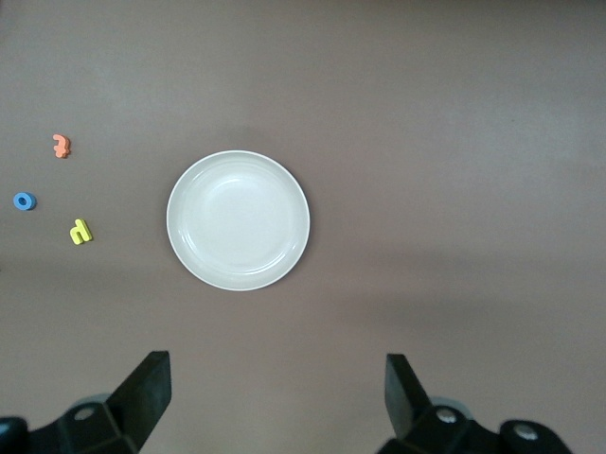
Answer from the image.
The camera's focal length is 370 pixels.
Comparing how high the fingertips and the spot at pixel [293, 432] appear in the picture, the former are higher.
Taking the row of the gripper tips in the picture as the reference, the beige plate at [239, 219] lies above it.
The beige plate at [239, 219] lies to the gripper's left.
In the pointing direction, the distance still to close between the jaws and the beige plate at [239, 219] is 372 mm.
